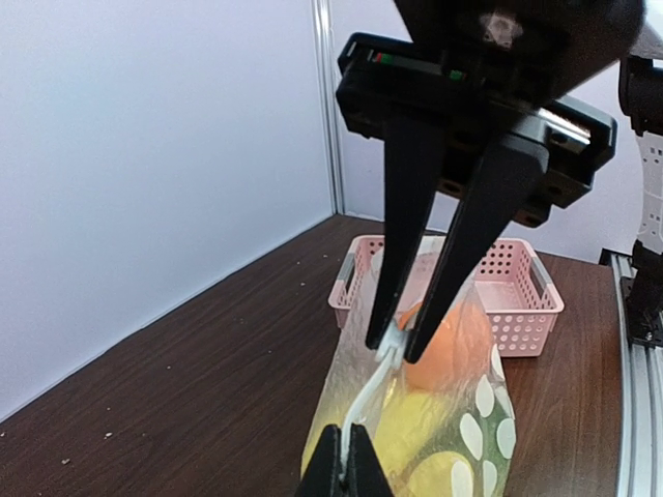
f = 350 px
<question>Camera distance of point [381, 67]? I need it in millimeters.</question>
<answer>102 millimeters.</answer>
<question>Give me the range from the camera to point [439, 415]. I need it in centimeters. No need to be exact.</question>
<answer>17 centimeters.</answer>
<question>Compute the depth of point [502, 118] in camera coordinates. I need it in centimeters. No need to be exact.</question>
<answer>9 centimeters.</answer>
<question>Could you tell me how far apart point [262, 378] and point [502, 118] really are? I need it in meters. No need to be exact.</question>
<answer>0.42 meters.</answer>
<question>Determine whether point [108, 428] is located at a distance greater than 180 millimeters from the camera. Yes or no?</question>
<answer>Yes.</answer>
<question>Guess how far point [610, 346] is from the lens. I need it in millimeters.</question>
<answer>389 millimeters.</answer>
